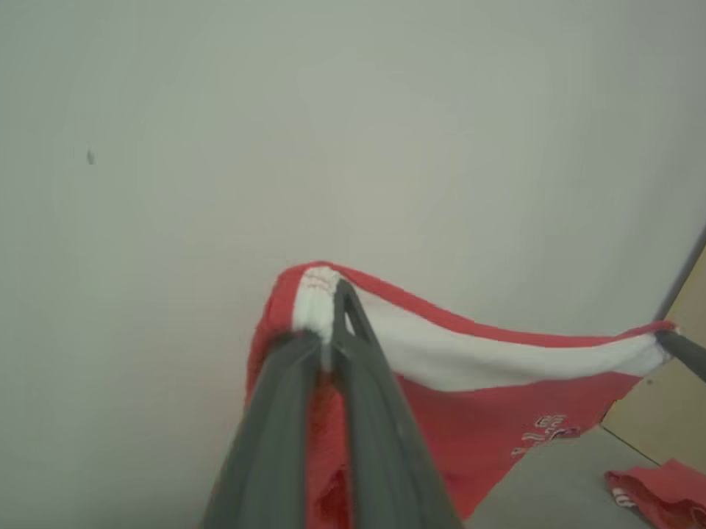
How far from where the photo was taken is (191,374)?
0.977 feet

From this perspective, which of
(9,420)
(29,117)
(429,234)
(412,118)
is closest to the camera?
(29,117)

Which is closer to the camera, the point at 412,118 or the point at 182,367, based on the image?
the point at 182,367

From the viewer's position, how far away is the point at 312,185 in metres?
0.313

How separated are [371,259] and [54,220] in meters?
0.280

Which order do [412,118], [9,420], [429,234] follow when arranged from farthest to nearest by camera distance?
[429,234] → [412,118] → [9,420]

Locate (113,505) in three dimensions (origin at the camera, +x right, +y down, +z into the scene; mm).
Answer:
(-222, 226, 289)

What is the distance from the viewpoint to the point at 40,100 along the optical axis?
0.185 meters

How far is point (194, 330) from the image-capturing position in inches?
11.32

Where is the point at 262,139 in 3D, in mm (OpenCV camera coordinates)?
(-71, -98, 274)

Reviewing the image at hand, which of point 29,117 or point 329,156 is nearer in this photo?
point 29,117

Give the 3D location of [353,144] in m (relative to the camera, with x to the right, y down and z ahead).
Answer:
(0.000, -0.108, 0.325)

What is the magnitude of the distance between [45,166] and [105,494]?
0.287m

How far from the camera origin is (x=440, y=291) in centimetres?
47.7

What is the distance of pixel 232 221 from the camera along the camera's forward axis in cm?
27.9

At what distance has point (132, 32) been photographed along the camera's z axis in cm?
20.3

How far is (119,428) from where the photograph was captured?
0.893 ft

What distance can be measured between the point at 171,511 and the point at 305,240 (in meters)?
0.314

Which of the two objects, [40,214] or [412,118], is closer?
[40,214]

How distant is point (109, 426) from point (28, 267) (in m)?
0.150

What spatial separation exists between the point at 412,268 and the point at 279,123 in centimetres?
23.1

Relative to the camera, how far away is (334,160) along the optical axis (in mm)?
319

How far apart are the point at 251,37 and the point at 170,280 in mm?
187
